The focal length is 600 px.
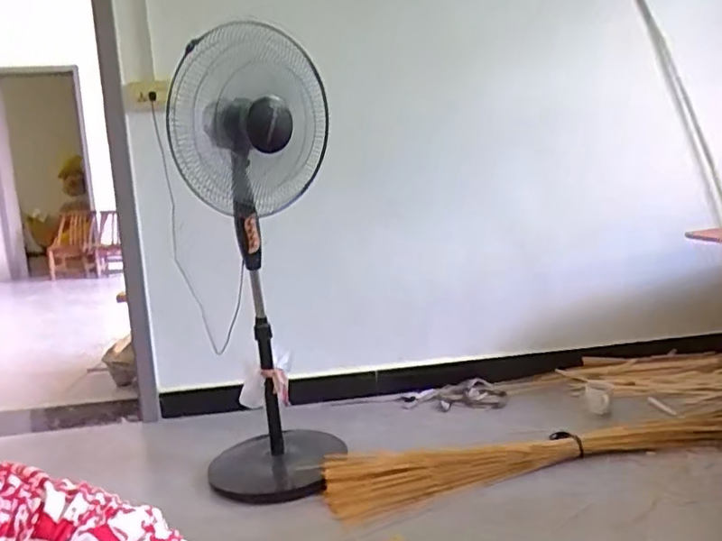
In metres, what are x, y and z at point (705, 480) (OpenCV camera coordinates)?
(0.801, 0.488, 1.396)

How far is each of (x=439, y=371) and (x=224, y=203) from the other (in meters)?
1.062

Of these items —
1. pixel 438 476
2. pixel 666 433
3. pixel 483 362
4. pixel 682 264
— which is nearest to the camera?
pixel 438 476

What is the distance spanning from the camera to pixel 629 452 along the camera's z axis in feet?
5.220

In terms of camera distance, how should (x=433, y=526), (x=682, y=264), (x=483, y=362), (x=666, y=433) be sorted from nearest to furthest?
(x=433, y=526)
(x=666, y=433)
(x=682, y=264)
(x=483, y=362)

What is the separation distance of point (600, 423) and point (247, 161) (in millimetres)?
1329

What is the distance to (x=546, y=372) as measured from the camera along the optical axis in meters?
2.189

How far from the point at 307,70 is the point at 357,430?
115.5cm

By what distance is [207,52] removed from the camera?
1383 mm

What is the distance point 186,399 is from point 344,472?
0.760 metres

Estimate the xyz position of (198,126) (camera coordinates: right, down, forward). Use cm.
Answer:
(-39.6, -35.0, 145.8)

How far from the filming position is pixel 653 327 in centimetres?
210.9

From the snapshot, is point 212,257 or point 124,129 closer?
point 212,257

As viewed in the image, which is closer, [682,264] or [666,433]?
[666,433]

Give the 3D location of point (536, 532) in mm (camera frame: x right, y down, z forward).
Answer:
(375, 560, 1280)

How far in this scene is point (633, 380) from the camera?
2.116 m

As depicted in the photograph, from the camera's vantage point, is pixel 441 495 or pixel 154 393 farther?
pixel 154 393

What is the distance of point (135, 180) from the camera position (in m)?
2.065

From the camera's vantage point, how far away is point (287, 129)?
55.61 inches

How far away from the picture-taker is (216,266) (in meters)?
1.850

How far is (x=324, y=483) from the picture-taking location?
1477mm

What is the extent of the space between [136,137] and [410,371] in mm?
1251

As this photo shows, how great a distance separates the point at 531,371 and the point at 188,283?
1312 mm
